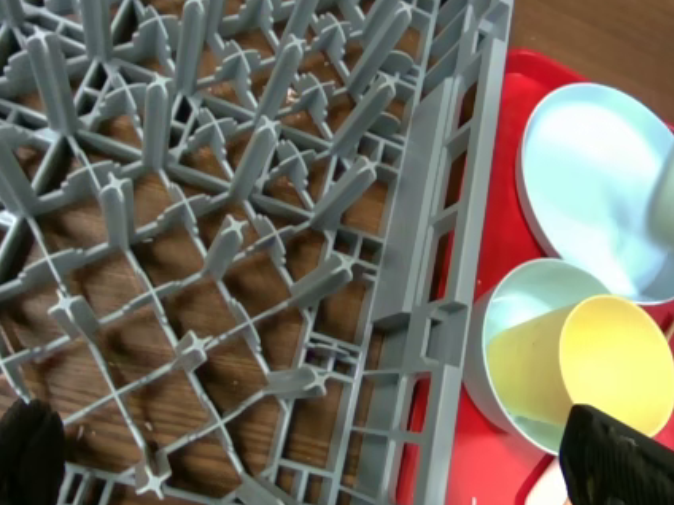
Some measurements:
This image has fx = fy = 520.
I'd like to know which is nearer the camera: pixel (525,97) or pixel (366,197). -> Pixel (366,197).
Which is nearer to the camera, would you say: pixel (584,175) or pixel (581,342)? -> Pixel (581,342).
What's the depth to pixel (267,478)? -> 27.2 cm.
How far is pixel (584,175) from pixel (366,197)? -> 19.5 cm.
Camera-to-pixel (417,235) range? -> 29.4 cm.
